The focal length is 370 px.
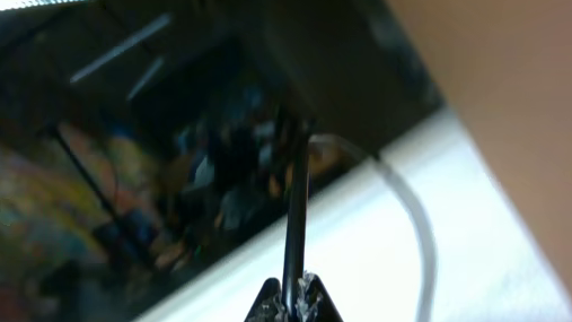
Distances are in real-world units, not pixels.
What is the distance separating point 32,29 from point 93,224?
99.6 cm

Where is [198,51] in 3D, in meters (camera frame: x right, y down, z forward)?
(-0.449, -0.557, 1.885)

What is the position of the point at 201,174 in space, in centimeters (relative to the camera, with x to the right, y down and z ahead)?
(-43.6, 7.1, 188.4)

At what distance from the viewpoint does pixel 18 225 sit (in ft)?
5.445

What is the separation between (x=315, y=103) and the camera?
1.821 meters

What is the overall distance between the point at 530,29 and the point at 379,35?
4.903 ft

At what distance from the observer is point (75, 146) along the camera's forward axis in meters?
1.806

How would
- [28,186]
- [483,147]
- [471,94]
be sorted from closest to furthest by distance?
[471,94]
[483,147]
[28,186]

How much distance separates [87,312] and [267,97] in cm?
135.9

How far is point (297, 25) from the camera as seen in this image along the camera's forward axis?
72.08 inches

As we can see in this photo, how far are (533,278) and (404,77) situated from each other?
135.4 centimetres

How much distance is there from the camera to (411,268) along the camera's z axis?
1.648ft

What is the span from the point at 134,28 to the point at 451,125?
1.771 metres

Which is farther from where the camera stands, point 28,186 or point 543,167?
point 28,186

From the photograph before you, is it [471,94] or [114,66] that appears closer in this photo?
[471,94]

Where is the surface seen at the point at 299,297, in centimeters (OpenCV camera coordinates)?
(0.3, 3.1, 8.2)

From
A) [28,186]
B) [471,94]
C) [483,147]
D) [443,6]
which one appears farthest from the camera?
[28,186]

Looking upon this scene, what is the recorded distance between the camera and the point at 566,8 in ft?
1.028

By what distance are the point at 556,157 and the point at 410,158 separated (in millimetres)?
168

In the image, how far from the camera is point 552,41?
0.338 m

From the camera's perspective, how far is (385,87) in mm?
1750

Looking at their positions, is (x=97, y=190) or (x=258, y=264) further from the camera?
(x=97, y=190)

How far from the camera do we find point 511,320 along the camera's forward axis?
20.67 inches
